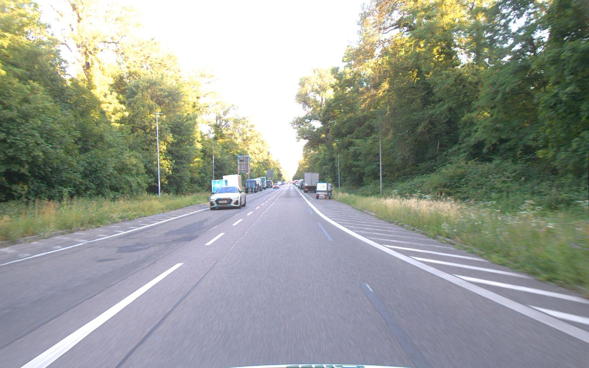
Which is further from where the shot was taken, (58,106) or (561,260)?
(58,106)

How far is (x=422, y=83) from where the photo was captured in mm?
44910

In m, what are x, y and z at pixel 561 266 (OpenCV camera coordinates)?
(4.05, 1.26, 7.64)

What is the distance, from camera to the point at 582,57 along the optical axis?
17.4 meters

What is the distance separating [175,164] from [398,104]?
2841 cm

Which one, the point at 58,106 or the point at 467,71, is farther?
the point at 467,71

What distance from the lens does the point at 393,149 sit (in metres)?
44.2

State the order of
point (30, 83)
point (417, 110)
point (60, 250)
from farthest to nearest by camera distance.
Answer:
point (417, 110) → point (30, 83) → point (60, 250)

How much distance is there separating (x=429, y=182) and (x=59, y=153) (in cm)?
2117

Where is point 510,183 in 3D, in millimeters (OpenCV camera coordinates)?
(9699, 91, 22766)

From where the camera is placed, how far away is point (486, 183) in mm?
24959

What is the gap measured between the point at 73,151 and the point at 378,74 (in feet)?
86.6

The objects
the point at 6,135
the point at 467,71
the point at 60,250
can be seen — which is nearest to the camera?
the point at 60,250

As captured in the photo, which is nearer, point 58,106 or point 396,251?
point 396,251

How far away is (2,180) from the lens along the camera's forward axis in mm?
23163

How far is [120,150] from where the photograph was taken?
41.1 metres

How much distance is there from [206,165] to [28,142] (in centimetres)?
5629

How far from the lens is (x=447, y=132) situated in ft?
151

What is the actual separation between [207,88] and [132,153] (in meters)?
31.8

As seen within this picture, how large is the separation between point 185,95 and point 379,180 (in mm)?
27675

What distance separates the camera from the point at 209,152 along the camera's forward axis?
74.5 meters

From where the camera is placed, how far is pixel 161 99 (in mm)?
61118

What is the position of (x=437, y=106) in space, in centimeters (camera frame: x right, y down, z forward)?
(1240, -635, 4442)
